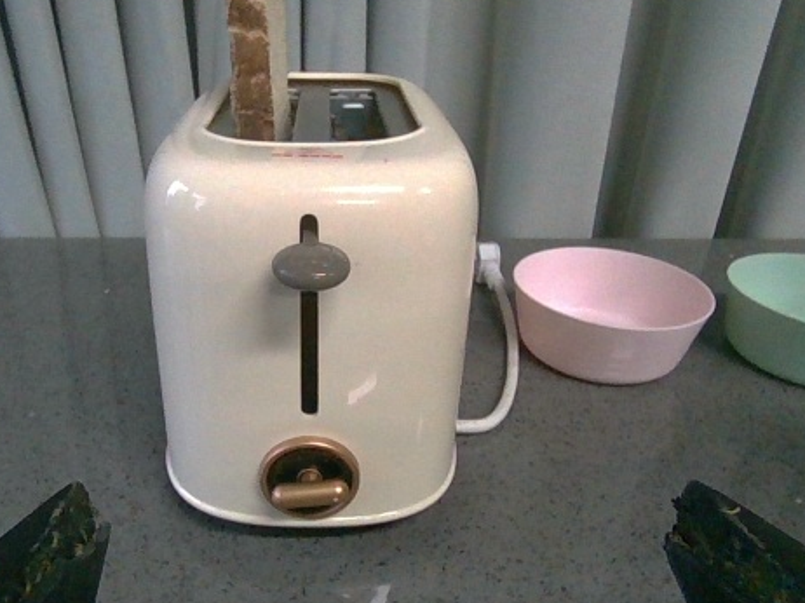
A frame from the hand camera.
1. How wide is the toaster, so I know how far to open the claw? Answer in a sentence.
My estimate is 117 mm.
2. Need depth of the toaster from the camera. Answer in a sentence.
It's 210 mm away.
